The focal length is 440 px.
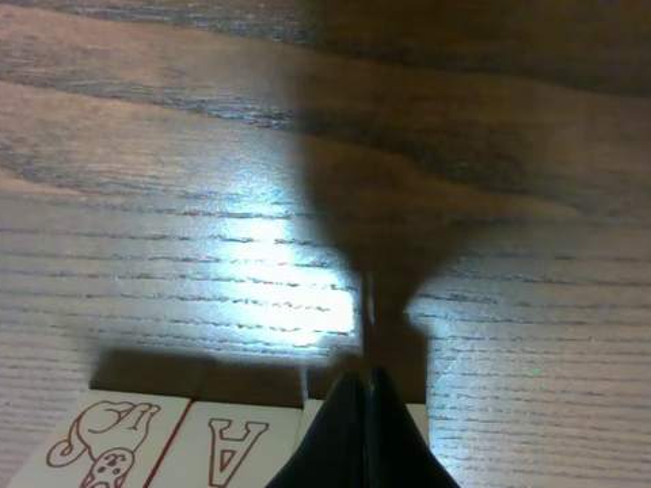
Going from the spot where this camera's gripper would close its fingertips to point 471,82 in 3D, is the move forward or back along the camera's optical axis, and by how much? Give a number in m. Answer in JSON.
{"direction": "back", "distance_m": 0.021}

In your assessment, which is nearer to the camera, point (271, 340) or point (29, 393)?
point (271, 340)

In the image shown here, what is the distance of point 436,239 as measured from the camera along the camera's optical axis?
0.089m

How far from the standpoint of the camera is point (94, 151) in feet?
0.298

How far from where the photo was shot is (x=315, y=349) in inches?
4.18

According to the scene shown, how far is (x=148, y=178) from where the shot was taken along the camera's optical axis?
0.092m

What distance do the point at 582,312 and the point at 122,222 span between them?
0.101m

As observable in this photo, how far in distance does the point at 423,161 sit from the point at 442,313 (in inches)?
1.38

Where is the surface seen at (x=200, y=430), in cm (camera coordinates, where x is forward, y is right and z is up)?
(11.0, -3.0, -4.6)

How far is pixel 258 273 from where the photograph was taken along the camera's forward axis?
99mm

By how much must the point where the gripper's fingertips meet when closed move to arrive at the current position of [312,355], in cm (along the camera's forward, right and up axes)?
(1.3, -0.9, 0.7)

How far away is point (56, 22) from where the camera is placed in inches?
3.17

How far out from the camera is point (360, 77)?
0.252ft

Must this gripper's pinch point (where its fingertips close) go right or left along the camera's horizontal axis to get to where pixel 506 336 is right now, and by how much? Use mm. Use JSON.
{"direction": "right", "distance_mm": 35}

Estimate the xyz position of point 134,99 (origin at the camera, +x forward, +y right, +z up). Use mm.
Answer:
(85, -36, 27)

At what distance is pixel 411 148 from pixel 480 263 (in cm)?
2.8

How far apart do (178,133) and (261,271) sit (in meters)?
0.033

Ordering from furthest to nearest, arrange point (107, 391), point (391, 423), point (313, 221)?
point (107, 391) → point (313, 221) → point (391, 423)

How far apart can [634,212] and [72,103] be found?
11.0 cm

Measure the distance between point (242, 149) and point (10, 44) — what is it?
0.045 m

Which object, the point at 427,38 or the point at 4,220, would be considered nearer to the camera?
the point at 427,38

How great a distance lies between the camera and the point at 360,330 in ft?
0.333

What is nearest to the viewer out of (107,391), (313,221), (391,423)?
(391,423)

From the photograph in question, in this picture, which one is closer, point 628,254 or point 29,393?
point 628,254

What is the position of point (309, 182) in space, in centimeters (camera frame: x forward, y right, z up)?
(8.7, -0.3, 1.2)

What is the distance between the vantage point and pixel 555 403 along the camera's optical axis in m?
0.103

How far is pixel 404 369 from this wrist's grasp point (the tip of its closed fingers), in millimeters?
17
